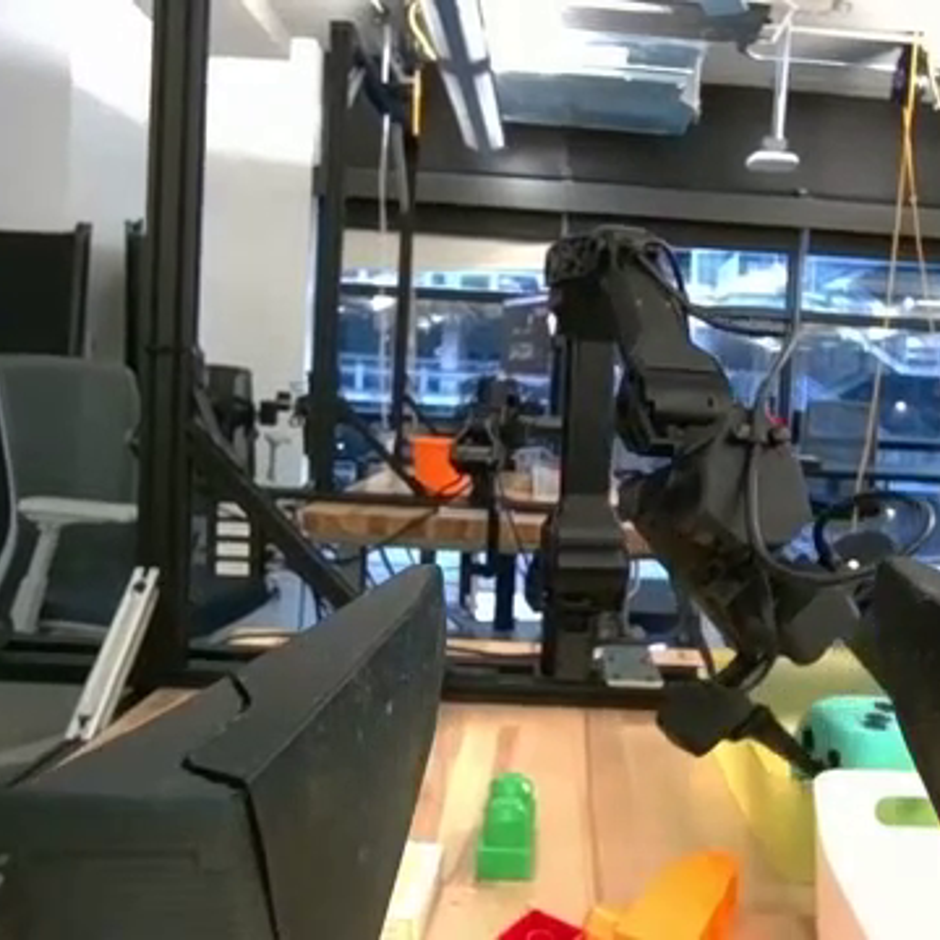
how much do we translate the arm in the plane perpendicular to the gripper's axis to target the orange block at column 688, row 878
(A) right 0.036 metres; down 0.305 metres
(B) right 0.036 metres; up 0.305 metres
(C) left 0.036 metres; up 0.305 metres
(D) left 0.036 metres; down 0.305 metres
(A) right 0.036 metres; down 0.305 metres

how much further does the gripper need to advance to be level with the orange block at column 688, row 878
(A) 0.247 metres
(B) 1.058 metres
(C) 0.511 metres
(A) 0.247 metres

